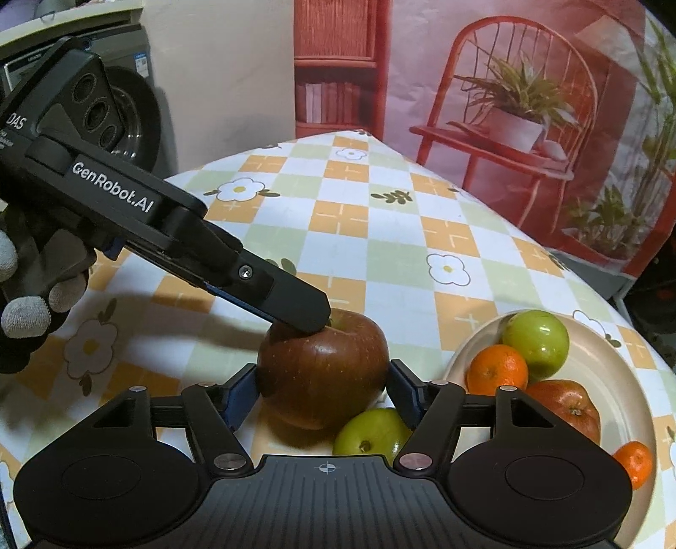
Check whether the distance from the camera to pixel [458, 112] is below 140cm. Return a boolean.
true
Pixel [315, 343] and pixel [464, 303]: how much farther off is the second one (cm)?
11.4cm
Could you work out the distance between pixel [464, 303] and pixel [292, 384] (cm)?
17.0cm
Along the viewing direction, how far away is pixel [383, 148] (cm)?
44.3cm
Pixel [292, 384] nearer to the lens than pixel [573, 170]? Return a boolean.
true
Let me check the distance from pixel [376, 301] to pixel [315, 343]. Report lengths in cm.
12.1cm
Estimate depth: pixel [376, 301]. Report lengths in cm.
23.0cm
